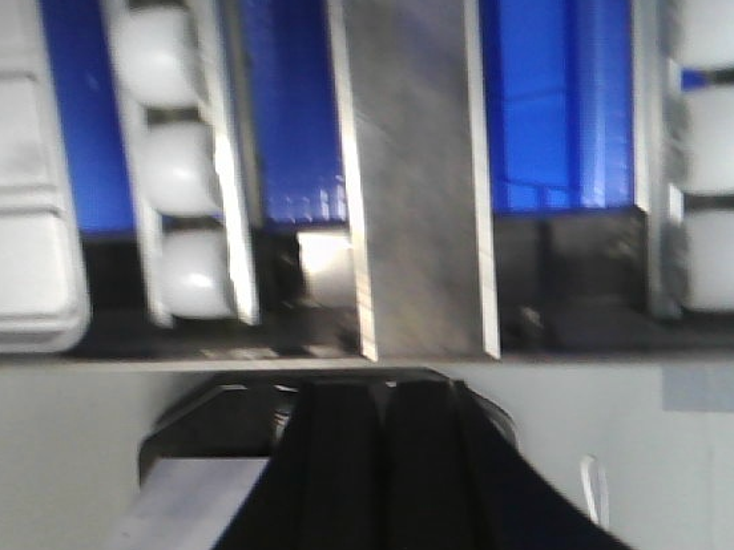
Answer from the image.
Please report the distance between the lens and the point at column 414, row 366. 8.1 in
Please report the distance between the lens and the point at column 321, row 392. 4.3 in
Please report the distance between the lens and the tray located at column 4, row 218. 8.6 in
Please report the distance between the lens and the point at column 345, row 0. 7.3 in
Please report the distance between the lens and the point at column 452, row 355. 7.9 in
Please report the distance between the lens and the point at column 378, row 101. 7.5 in
